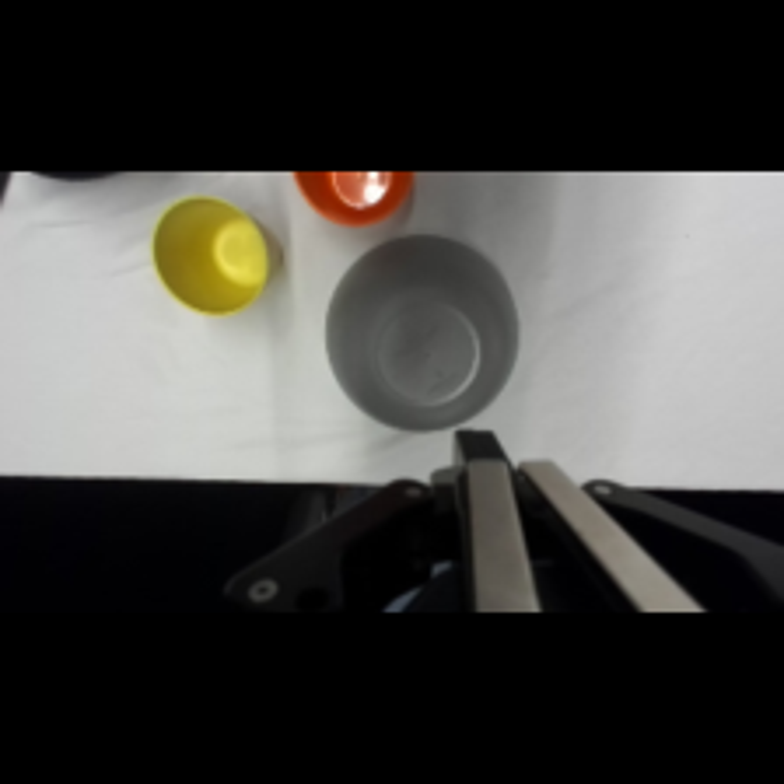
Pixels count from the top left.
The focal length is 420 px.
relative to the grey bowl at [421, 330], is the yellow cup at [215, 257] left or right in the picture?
Left

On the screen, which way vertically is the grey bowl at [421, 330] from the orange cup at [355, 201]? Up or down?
Down

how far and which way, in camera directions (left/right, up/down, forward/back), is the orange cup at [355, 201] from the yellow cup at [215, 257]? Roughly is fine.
Right: 5 in, up: 2 in and back: 0 in

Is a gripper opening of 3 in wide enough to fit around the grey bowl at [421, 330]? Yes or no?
No

